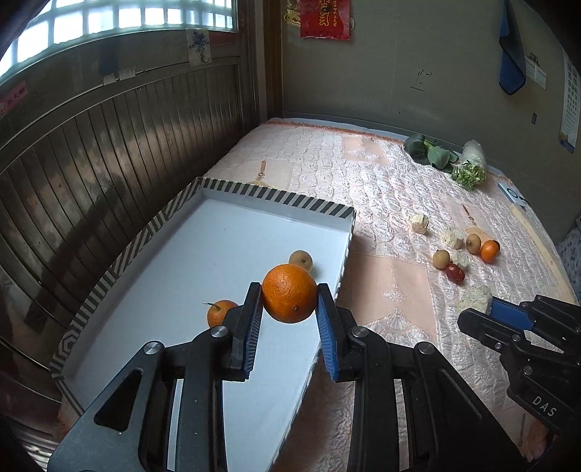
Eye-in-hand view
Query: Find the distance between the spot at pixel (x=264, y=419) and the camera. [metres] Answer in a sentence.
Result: The distance from the camera to the spot at pixel (x=264, y=419) is 0.131 m.
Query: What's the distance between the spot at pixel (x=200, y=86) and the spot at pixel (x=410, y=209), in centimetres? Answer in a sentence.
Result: The direct distance between the spot at pixel (x=200, y=86) and the spot at pixel (x=410, y=209) works out to 46.0 cm.
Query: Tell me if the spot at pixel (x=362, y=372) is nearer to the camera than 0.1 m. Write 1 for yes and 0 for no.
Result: 1
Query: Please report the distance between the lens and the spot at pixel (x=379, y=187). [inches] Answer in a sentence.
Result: The camera sees the spot at pixel (x=379, y=187) at a depth of 13.7 in.
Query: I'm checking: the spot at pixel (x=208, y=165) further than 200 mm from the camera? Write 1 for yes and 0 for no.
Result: 1
